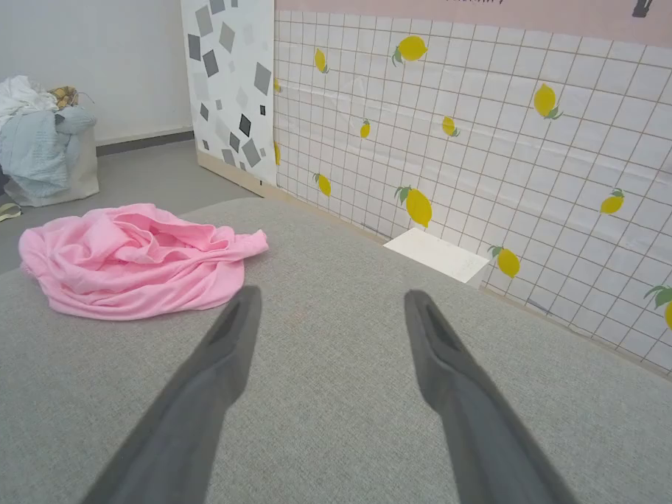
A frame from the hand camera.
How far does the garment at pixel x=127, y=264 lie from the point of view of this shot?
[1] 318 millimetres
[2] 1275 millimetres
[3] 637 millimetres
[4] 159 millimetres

1

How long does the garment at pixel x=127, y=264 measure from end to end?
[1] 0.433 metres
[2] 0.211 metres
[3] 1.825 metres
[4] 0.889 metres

2

